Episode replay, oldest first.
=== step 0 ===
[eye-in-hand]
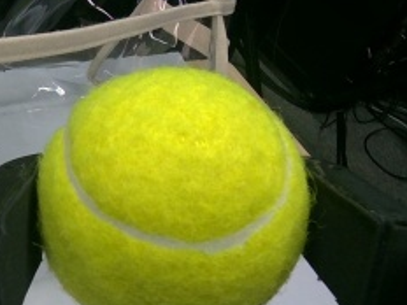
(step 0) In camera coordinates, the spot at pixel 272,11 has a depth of 1.483 m.
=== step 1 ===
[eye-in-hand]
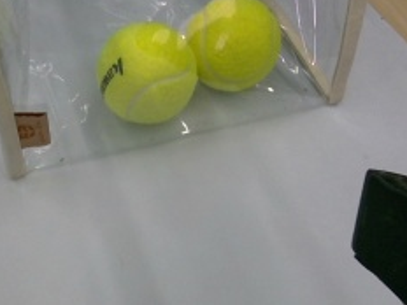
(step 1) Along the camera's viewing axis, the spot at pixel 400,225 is 0.085 m out.
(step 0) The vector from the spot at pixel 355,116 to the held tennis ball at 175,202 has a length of 1.832 m.
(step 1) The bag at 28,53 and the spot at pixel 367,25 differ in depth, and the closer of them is the bag at 28,53.
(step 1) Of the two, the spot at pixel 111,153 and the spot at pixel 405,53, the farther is the spot at pixel 405,53.
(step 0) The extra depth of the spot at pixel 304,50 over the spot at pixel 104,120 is 1.530 m.
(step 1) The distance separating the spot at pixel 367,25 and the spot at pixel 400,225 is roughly 0.335 m.
